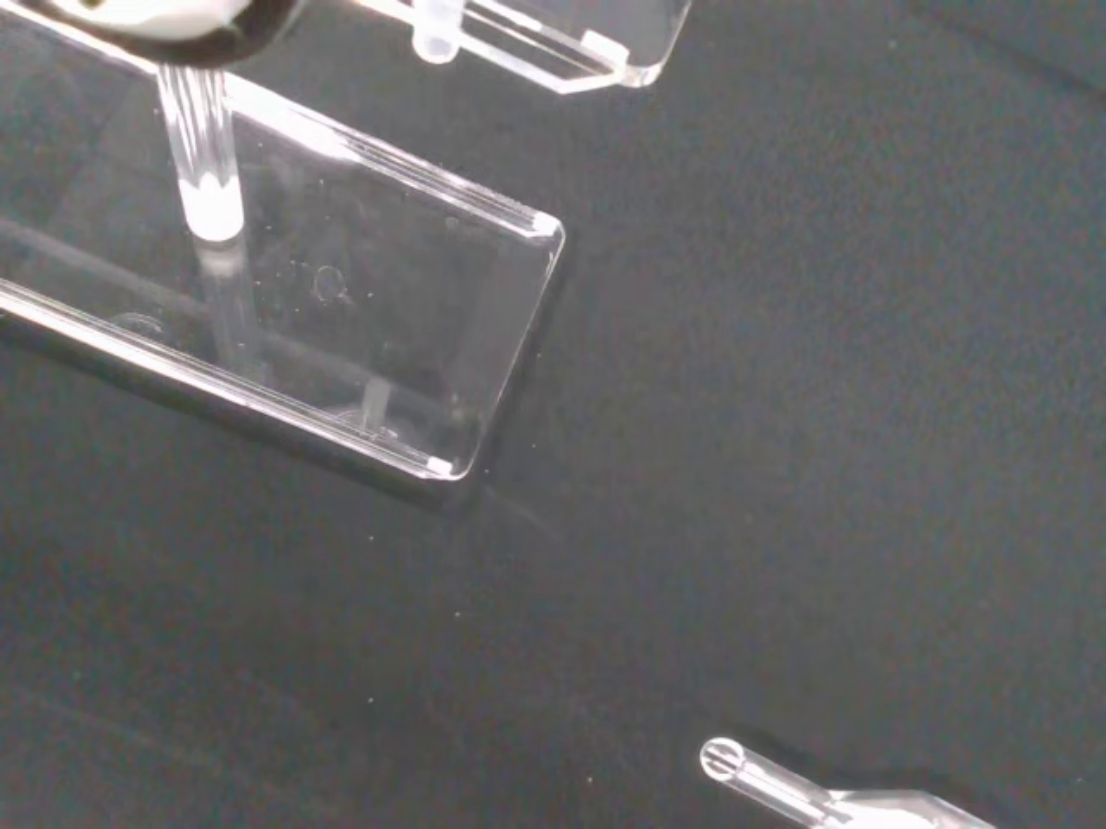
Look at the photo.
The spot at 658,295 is 0.000 m above the work surface.
